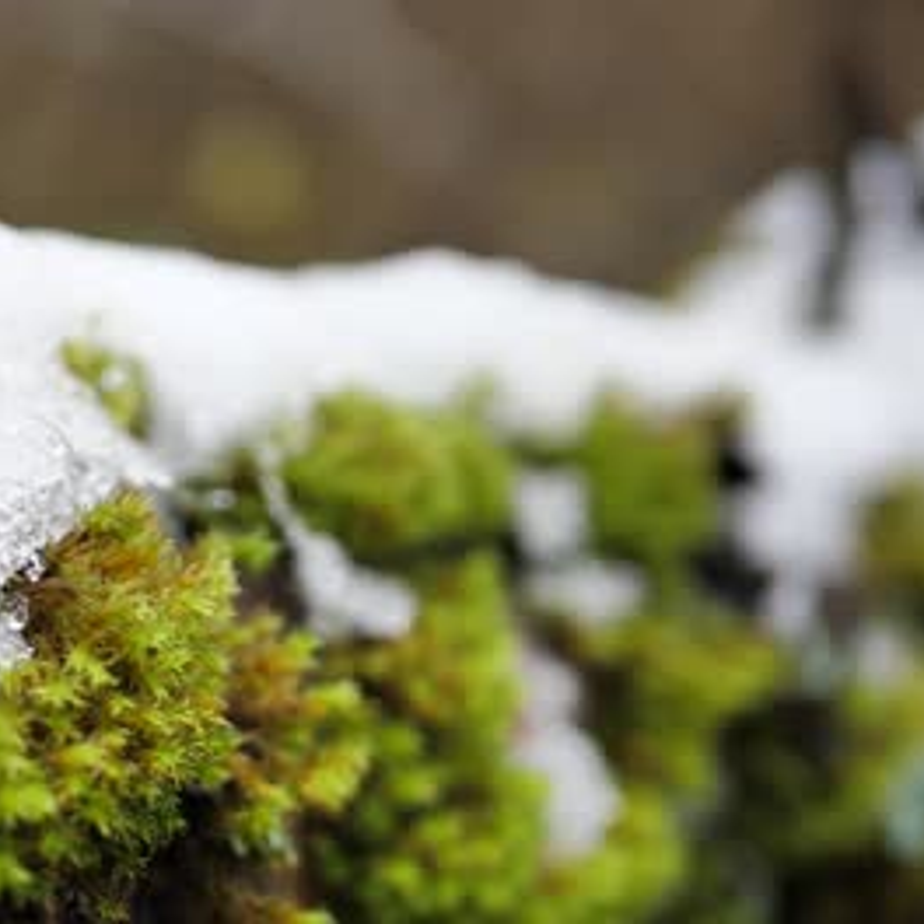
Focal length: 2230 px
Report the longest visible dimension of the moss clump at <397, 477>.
26 millimeters
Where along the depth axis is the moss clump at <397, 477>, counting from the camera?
255 millimeters
